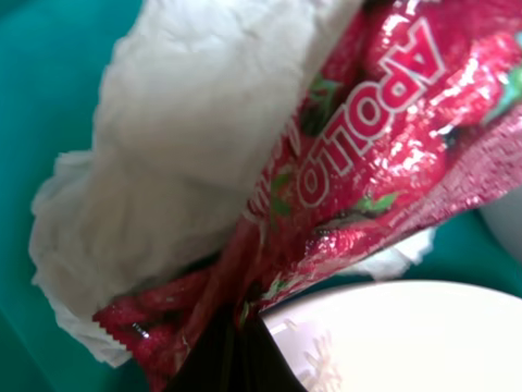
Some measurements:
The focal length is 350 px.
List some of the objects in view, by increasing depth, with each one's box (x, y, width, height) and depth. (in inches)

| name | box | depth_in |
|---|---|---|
| crumpled white napkin | [29, 0, 332, 366] | 3.9 |
| crumpled white napkin | [338, 228, 98, 53] | 4.7 |

